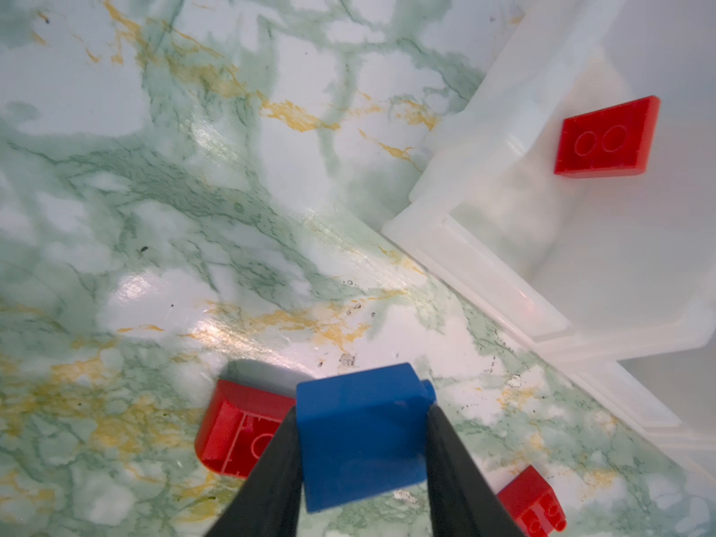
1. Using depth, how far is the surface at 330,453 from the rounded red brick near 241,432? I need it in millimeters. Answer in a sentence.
The distance separating the surface at 330,453 and the rounded red brick near 241,432 is roughly 83 millimeters.
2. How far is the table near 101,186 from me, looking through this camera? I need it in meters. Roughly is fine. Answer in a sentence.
The distance between the lens and the table near 101,186 is 0.13 meters.
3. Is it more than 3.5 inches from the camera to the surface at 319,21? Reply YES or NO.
YES.
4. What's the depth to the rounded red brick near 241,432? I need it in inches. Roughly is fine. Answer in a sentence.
The range from the camera to the rounded red brick near 241,432 is 6 inches.
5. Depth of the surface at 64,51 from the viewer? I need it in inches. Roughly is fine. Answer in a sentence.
Measured from the camera, the surface at 64,51 is 5 inches away.
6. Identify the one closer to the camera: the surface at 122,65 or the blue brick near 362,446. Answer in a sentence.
Of the surface at 122,65 and the blue brick near 362,446, the shallower in depth is the blue brick near 362,446.
